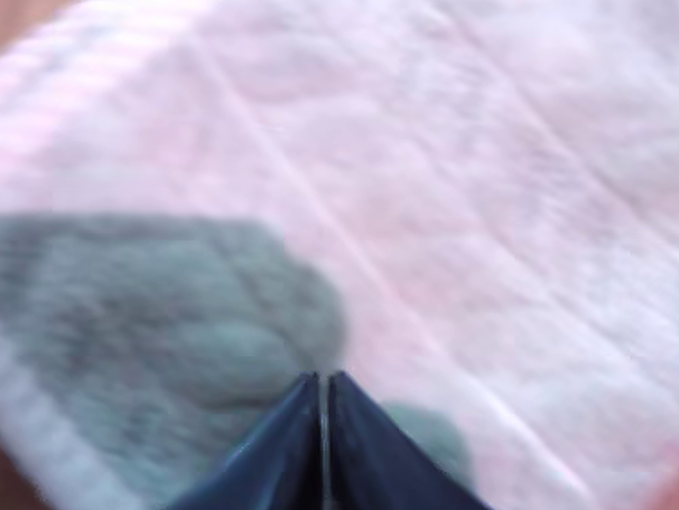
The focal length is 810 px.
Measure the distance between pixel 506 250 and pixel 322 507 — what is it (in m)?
0.061

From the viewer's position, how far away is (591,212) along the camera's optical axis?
159 millimetres

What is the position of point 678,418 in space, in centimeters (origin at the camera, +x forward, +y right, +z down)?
(14.9, 5.9, 2.9)

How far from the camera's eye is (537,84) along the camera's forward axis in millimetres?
166

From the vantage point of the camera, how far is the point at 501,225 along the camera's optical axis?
0.157 meters

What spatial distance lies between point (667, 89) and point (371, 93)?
60 millimetres

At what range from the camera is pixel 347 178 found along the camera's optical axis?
0.504 feet

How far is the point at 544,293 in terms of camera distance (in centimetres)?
15.3

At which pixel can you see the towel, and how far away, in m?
(517,49), 0.168 m

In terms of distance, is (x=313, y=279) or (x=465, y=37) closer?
(x=313, y=279)

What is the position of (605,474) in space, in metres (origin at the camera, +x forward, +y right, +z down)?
(0.140, 0.044, 0.036)

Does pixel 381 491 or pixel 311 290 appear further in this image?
pixel 311 290

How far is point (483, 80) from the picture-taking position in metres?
0.166

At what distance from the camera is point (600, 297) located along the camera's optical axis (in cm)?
15.4

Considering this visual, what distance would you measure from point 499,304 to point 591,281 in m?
0.018

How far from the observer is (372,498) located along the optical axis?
9.2cm

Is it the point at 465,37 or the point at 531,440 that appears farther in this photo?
the point at 465,37

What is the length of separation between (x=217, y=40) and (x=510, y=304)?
0.241 ft
